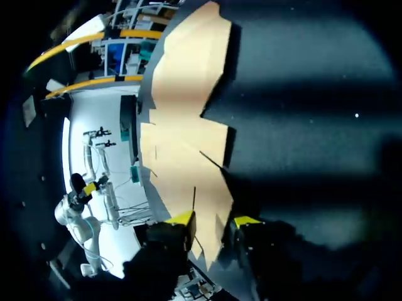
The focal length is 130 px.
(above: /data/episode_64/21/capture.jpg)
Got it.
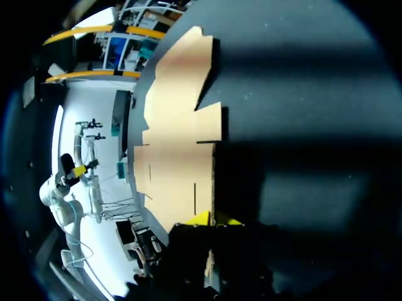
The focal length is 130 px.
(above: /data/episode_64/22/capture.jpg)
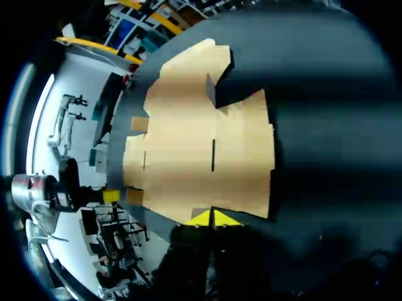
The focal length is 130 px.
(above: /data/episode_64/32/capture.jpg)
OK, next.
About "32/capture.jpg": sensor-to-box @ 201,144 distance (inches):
7.6
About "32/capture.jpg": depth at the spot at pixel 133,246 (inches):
77.1
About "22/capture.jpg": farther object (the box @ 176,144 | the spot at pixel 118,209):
spot at pixel 118,209
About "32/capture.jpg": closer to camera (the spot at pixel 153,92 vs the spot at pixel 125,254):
spot at pixel 153,92
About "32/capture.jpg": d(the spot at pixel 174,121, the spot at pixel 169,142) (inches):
1.7
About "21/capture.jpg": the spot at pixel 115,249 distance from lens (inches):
80.0
